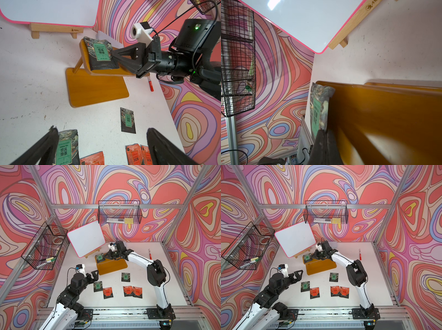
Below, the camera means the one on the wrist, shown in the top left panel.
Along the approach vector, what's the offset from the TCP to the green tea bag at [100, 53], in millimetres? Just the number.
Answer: 171
